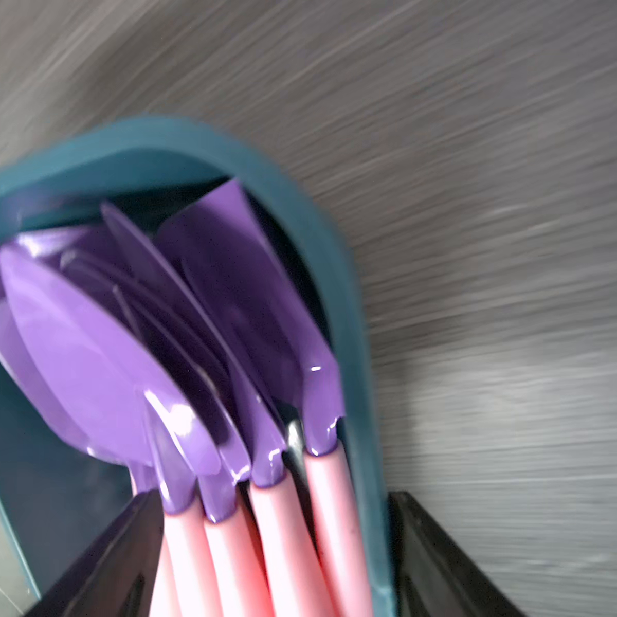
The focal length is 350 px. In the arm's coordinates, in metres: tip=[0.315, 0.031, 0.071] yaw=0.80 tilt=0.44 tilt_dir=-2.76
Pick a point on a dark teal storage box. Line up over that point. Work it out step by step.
Dark teal storage box: pixel (37, 481)
Spot straight below the gripper: (304, 461)
Offset right in the picture: about -0.115 m
Offset up in the picture: about -0.034 m
Picture right, in the arm's axes = (cos(yaw), sin(yaw)) = (cos(0.80), sin(0.80)) = (0.697, 0.717)
Picture up, in the arm's axes = (-sin(yaw), cos(yaw)) = (-0.717, 0.697)
Move = offset right * picture right + offset up * picture up = -0.115 * (0.697, 0.717) + (-0.034) * (-0.717, 0.697) = (-0.056, -0.106) m
New position = tip + move = (0.315, 0.031) + (-0.056, -0.106) = (0.259, -0.075) m
Length of the move = sqrt((-0.056)^2 + (-0.106)^2) = 0.120 m
Lined up before moving (within 0.02 m)? 0.120 >= 0.02, so no
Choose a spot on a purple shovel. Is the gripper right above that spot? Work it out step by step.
Purple shovel: pixel (212, 238)
Spot straight below the gripper: (304, 461)
Offset right in the picture: about -0.032 m
Offset up in the picture: about 0.065 m
Picture right, in the arm's axes = (cos(yaw), sin(yaw)) = (cos(0.80), sin(0.80)) = (0.697, 0.717)
Picture up, in the arm's axes = (-sin(yaw), cos(yaw)) = (-0.717, 0.697)
Move = offset right * picture right + offset up * picture up = -0.032 * (0.697, 0.717) + 0.065 * (-0.717, 0.697) = (-0.069, 0.022) m
New position = tip + move = (0.315, 0.031) + (-0.069, 0.022) = (0.246, 0.053) m
Length of the move = sqrt((-0.069)^2 + 0.022^2) = 0.072 m
Lined up (within 0.02 m)? 0.072 >= 0.02, so no
